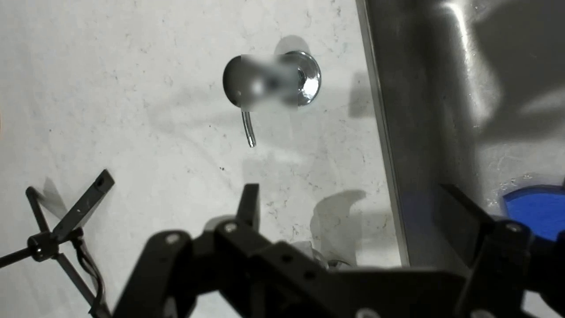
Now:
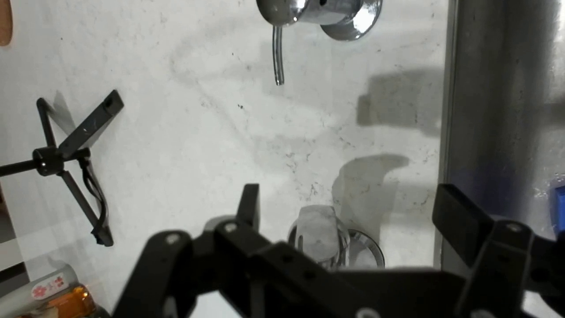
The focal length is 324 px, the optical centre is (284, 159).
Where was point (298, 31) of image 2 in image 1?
[261, 104]
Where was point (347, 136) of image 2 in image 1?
[314, 181]
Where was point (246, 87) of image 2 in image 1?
[225, 152]
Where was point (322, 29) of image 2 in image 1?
[279, 101]
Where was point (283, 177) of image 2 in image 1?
[267, 224]
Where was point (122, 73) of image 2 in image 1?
[111, 154]
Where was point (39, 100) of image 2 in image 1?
[29, 189]
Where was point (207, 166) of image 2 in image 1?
[198, 225]
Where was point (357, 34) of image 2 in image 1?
[308, 100]
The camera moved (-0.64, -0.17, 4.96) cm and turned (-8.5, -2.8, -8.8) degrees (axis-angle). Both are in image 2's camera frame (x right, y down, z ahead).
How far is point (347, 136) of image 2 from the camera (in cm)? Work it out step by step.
Same point in image 1: (314, 181)
Lens distortion: small
Without the rotation = (314, 181) rotated by (8.5, 2.8, 8.8) degrees = (330, 139)
Shift in x = 330 − 347 = -17 px
Pixels from centre = 330 − 284 = 46 px
Depth = (focal length × move right − pixels from centre × move ahead) / shift = (324 × (-0.64) − 46 × 4.96) / (-17) = (-207.36 − 228.16) / (-17) = -435.52 / (-17) = 25.6 cm
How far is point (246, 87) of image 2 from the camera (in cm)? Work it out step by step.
Same point in image 1: (225, 152)
Lens distortion: small
Without the rotation = (225, 152) rotated by (8.5, 2.8, 8.8) degrees = (246, 96)
Shift in y = 96 − 87 = 9 px, too small to triangulate
Estimated depth ≈ 30.9 cm
